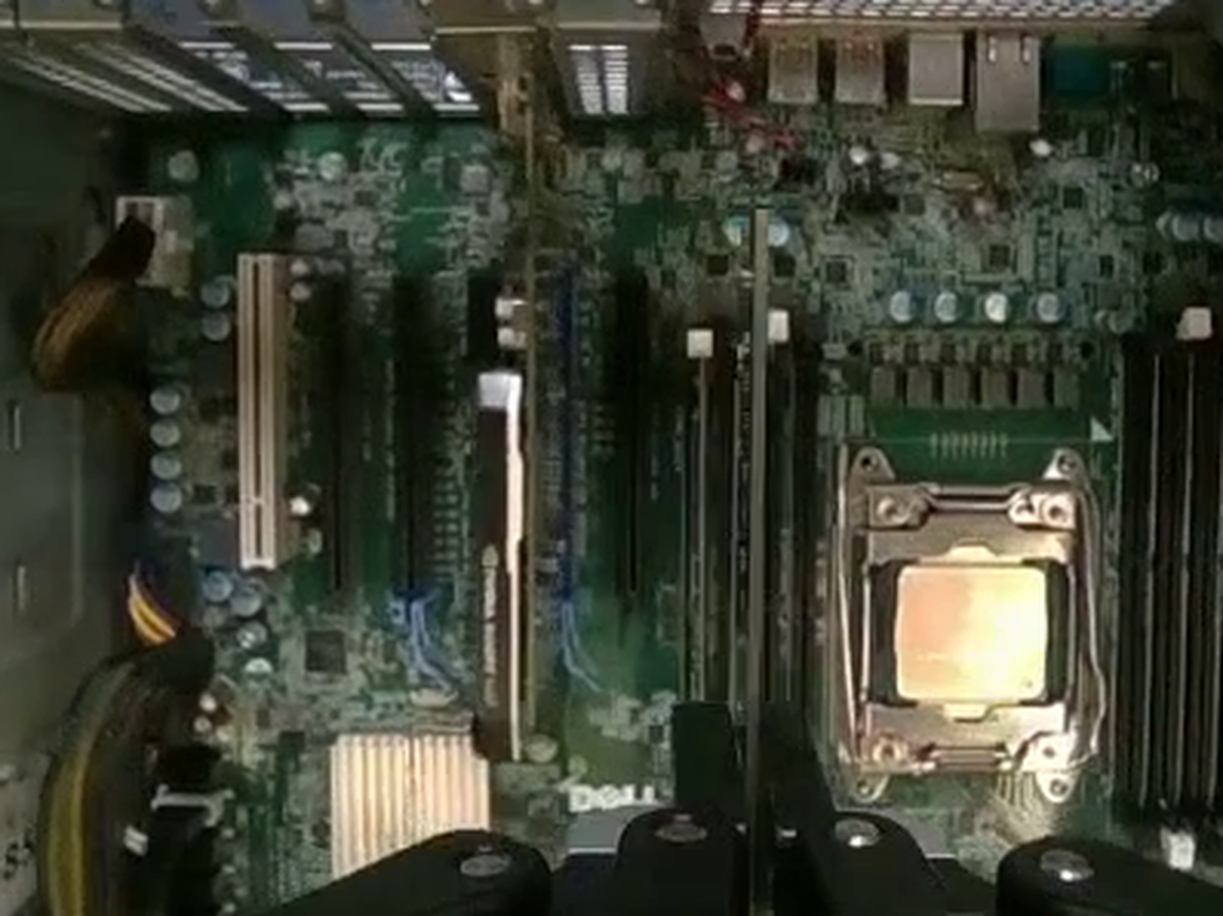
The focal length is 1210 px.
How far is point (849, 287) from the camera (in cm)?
34.1
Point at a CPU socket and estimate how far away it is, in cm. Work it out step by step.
Position in the image: (969, 671)
Edge pixels: (964, 768), (969, 485)
Size in pixels = √((969 − 964)² + (768 − 485)²) = 283 px
Physical size ≈ 8.1 cm
Depth = focal length × physical size ÷ size in pixels = 1210 × 8.1 ÷ 283 = 34.6 cm
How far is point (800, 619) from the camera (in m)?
0.343
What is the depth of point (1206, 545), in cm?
34.4
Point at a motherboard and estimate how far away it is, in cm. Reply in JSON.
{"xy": [852, 404], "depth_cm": 34.2}
